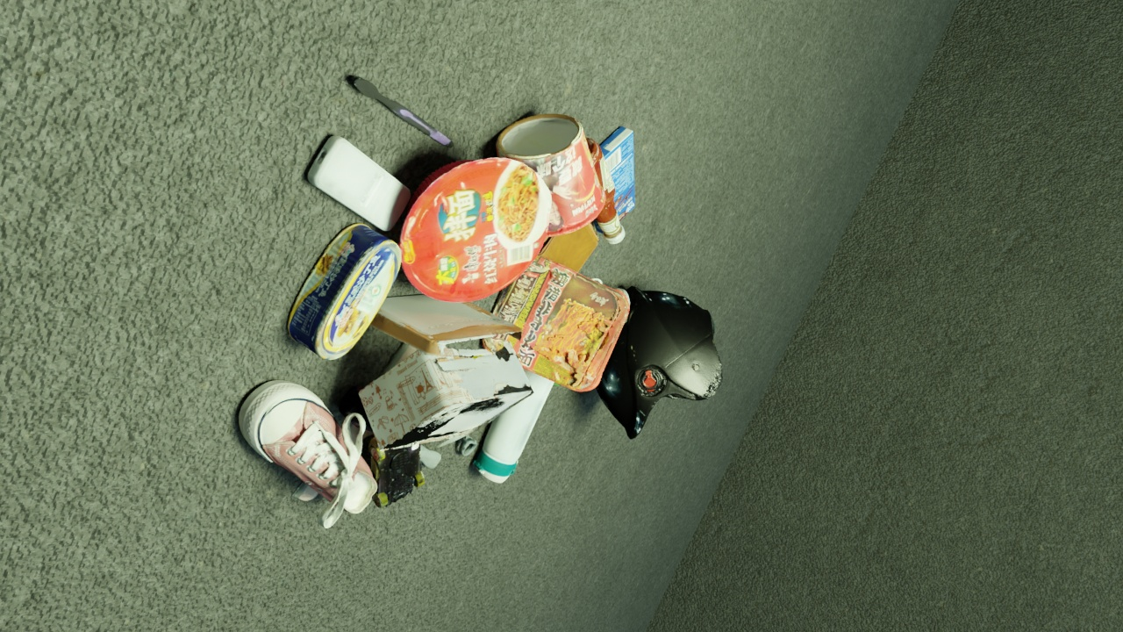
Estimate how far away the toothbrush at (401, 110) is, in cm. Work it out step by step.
Edge pixels: (347, 76), (451, 145)
True span parallel to the image plane ≈ 13.3 cm
Span in the image = √((451 - 347)² + (145 - 76)²) = 125 px
Focal length ≈ 810 px
Depth = focal length × true span / span in the image = 810 × 13.3 / 125 = 86.2 cm
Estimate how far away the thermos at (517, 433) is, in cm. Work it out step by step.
Edge pixels: (538, 374), (487, 479)
True span parallel to the image plane ≈ 19.0 cm
Span in the image = √((538 - 487)² + (479 - 374)²) = 117 px
Depth = focal length × true span / span in the image = 810 × 19.0 / 117 = 131.5 cm
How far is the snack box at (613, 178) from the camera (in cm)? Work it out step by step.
Edge pixels: (619, 126), (614, 244)
True span parallel to the image plane ≈ 18.6 cm
Span in the image = √((619 - 614)² + (244 - 126)²) = 118 px
Depth = focal length × true span / span in the image = 810 × 18.6 / 118 = 127.7 cm
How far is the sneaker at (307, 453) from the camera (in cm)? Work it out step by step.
Edge pixels: (258, 385), (368, 505)
True span parallel to the image plane ≈ 18.7 cm
Span in the image = √((368 - 258)² + (505 - 385)²) = 163 px
Depth = focal length × true span / span in the image = 810 × 18.7 / 163 = 92.9 cm
